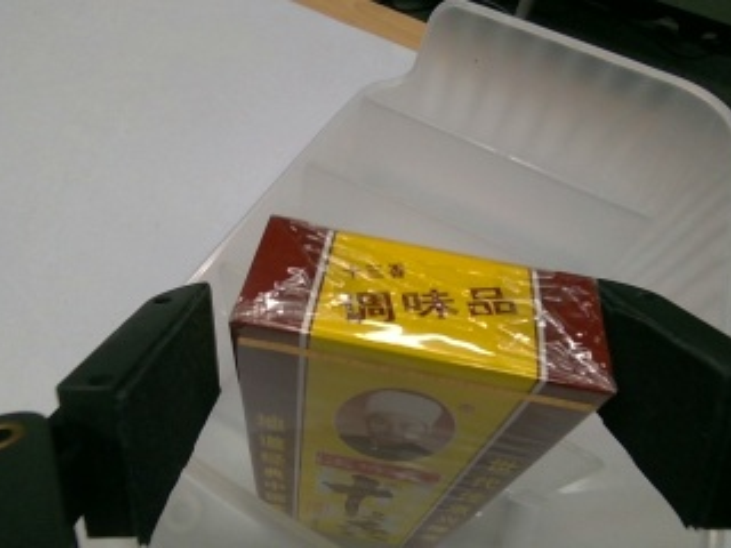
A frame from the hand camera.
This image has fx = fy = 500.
Estimate the camera's range to the spot at <332, 154>. Answer in cm.
22.3cm

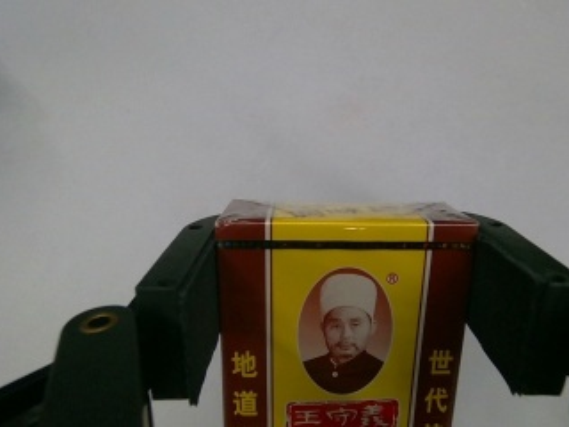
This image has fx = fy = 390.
Estimate the camera's range to the glossy rectangular box at pixel <347, 312>. Answer in cm.
8.7cm

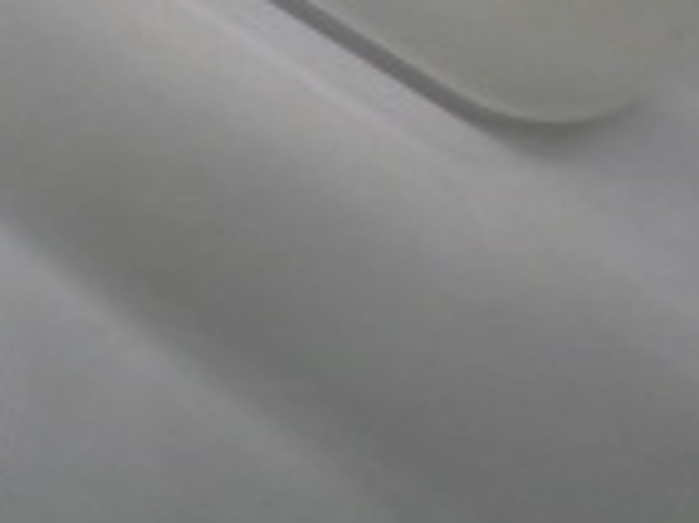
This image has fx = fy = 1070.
Estimate the camera's range to the spot at <422, 21>. Answer in cm.
15.2cm

